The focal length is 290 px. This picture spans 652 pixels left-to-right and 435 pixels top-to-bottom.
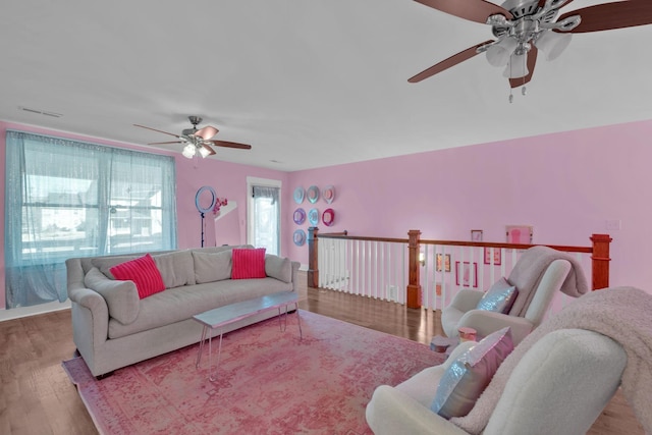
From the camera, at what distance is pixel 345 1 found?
1560mm

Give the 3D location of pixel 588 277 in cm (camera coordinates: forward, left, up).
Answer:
(353, -317, -73)

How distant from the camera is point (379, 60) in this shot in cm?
212

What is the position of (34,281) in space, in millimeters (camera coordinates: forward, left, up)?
(3621, 3626, -797)

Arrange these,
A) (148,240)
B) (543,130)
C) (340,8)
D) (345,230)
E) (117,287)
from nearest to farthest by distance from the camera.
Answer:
1. (340,8)
2. (117,287)
3. (543,130)
4. (148,240)
5. (345,230)

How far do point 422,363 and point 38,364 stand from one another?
10.5 ft

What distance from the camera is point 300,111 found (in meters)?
3.12

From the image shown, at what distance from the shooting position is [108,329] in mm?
2252

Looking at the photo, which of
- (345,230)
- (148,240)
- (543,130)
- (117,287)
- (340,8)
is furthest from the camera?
(345,230)

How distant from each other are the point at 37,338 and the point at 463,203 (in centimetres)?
557

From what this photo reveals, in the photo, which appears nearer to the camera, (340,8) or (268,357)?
(340,8)

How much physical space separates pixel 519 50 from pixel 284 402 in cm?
249

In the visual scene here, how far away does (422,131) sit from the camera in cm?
383

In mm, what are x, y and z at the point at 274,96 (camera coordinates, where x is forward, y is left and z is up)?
(2742, 484, 1140)

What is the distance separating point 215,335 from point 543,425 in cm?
283

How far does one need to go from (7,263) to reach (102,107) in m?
2.29

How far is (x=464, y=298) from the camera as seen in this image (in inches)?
100.0

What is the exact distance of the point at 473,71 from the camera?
2277 millimetres

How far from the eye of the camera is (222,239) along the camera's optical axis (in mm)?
5727

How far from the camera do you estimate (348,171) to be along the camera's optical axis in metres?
6.03

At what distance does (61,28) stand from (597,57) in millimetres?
3512

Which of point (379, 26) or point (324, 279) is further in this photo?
point (324, 279)

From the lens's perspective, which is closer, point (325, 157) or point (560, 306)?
point (560, 306)
